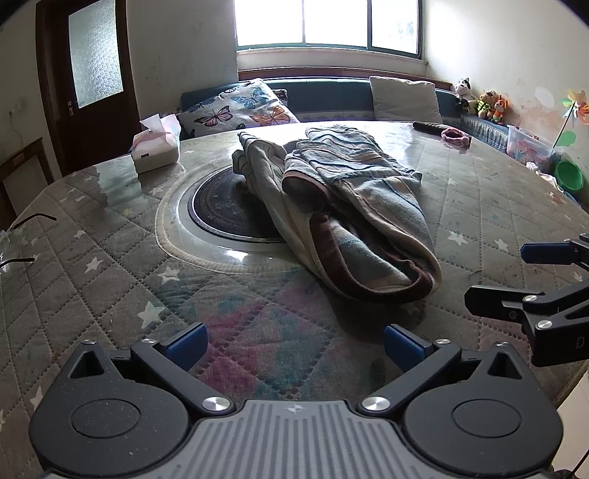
- What's the distance from my viewpoint to the quilted round table at 110,280, in cm?
- 21.8 cm
- Who's closer to the camera, the crumpled striped towel at 353,217 or the tissue box at 156,147?
- the crumpled striped towel
- Give the depth of the point at 329,324 relative to the camera. Give it in cm.
- 18.1 cm
